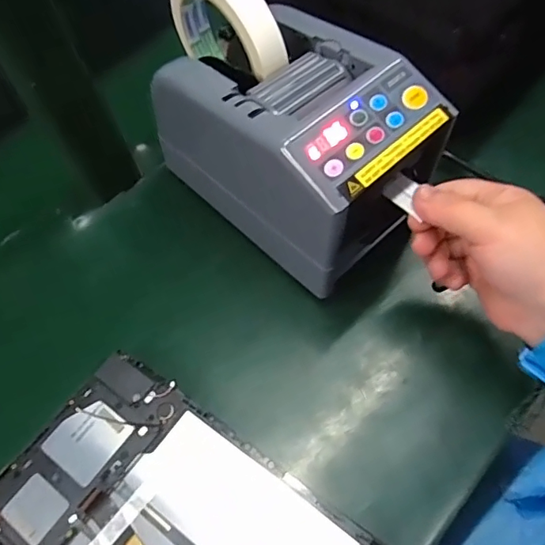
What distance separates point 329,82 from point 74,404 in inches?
10.16

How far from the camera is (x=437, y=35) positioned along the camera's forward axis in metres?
0.372

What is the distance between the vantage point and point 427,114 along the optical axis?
29.6cm

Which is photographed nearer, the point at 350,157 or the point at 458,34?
the point at 350,157

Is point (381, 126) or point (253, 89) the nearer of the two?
point (381, 126)

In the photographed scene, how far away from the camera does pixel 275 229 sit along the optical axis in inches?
13.81

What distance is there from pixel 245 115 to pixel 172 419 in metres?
0.189

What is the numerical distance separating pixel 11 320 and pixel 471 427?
0.345 meters

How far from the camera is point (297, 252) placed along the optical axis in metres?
0.346

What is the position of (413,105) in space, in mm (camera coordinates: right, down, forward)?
(82, -98, 295)

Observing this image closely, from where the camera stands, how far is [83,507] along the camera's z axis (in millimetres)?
301

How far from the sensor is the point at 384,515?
30.4 centimetres

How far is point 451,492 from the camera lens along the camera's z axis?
0.307 m

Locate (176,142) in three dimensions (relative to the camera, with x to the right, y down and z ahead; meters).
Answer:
(-0.073, -0.099, 0.396)

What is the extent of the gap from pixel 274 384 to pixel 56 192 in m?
0.249

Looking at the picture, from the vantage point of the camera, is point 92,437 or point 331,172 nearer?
point 331,172

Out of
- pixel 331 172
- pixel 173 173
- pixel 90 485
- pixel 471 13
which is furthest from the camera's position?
pixel 173 173

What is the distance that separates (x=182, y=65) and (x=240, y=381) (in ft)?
0.714

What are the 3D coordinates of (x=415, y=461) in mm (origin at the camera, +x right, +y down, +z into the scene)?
(89, 118, 319)

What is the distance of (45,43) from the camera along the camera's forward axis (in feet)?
1.067

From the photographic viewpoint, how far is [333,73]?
0.323 meters

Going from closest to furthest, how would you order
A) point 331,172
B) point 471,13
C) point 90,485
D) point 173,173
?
point 331,172 < point 90,485 < point 471,13 < point 173,173

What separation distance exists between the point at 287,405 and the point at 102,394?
0.119 meters
